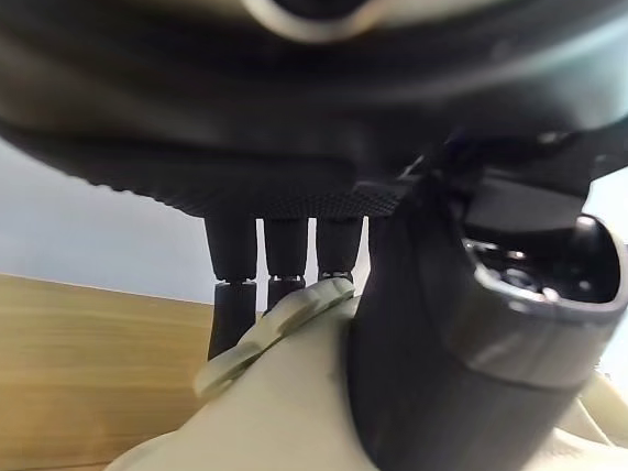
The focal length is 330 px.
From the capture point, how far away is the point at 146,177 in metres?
0.062

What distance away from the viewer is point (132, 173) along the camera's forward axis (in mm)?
61

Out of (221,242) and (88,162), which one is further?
(221,242)

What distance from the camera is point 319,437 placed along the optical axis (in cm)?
7.1

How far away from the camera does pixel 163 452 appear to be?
70mm

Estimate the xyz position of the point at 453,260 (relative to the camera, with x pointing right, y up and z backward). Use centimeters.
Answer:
(2.3, -0.4, -5.4)

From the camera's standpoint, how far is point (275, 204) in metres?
0.079

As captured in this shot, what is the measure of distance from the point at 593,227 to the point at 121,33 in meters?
0.084

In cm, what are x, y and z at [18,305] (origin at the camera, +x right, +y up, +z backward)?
(-14.7, -3.5, -16.8)

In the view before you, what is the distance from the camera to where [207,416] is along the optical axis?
0.243ft

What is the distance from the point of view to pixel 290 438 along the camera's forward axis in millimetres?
70

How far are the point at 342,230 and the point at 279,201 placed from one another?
0.159 feet

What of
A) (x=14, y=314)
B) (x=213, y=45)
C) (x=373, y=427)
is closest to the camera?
(x=213, y=45)

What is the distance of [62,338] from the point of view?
0.174 m

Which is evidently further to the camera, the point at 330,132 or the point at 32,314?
the point at 32,314

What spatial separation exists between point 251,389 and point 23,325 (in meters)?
0.158

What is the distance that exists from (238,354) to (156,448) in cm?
3.1

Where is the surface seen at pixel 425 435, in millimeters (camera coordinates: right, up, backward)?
(22, -39, -63)

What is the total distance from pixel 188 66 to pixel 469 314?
56mm

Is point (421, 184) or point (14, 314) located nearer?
point (421, 184)

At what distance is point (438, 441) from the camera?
2.45 inches

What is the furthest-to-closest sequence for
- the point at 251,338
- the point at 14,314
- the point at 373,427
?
the point at 14,314
the point at 251,338
the point at 373,427

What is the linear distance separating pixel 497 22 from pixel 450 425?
0.066 meters
